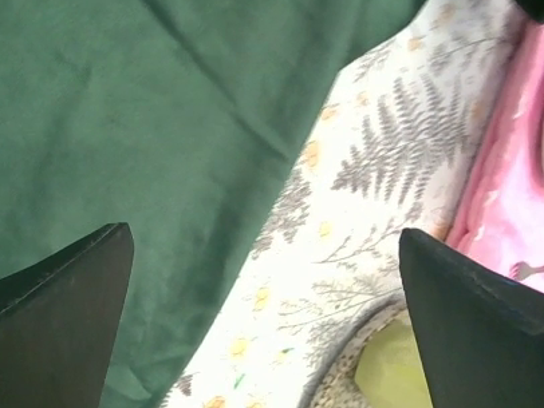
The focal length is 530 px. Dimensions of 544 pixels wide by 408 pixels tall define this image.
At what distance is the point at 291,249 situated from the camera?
340 millimetres

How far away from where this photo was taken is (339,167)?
0.345 m

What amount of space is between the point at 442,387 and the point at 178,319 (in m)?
0.200

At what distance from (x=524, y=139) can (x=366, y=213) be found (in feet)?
0.639

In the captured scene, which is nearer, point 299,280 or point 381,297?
point 299,280

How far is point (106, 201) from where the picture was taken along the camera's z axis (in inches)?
9.76

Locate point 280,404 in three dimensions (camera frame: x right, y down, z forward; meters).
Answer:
(0.006, 0.143, 0.383)

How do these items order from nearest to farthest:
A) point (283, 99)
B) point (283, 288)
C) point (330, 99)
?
point (283, 99) → point (330, 99) → point (283, 288)

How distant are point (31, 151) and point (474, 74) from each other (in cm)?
33.6

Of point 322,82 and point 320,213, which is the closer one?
point 322,82

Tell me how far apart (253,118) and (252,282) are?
0.104m

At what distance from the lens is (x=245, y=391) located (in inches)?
13.93

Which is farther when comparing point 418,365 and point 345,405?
point 345,405

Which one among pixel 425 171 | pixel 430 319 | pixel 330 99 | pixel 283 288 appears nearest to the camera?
pixel 430 319

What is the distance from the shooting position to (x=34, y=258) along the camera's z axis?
0.234 m

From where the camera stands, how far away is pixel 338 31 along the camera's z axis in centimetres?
28.2

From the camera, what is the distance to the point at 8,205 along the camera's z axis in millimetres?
220

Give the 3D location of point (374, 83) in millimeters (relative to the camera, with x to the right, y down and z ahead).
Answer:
(67, -79, 341)

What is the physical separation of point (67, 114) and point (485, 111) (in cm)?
34.7

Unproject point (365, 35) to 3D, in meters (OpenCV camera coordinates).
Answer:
(0.057, -0.103, 0.317)

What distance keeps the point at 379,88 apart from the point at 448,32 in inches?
3.09

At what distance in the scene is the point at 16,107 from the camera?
209mm

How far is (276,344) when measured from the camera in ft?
1.181
